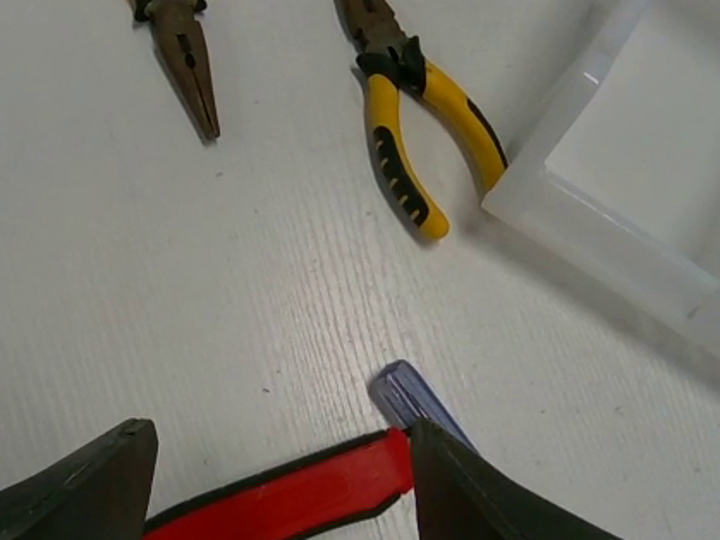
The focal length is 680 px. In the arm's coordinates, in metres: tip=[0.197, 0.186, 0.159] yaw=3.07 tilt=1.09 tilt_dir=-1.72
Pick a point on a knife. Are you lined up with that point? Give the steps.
Knife: at (258, 516)
Spot straight below the gripper: (247, 467)
Offset right in the picture ≈ 0.003 m
Offset up in the picture ≈ -0.021 m
Picture right, in the arm's axes = (cos(yaw), sin(yaw)) = (cos(3.07), sin(3.07)) = (-0.997, 0.072)
Picture up, in the arm's axes = (-sin(yaw), cos(yaw)) = (-0.072, -0.997)
Move = offset right × picture right + offset up × picture up = 0.003 × (-0.997, 0.072) + (-0.021) × (-0.072, -0.997) = (-0.001, 0.021) m
Target = tip + move = (0.197, 0.186) + (-0.001, 0.021) = (0.196, 0.207) m
Distance to move = √((-0.001)² + 0.021²) = 0.021 m
Lined up (within 0.02 m)? 0.021 ≥ 0.02, so no
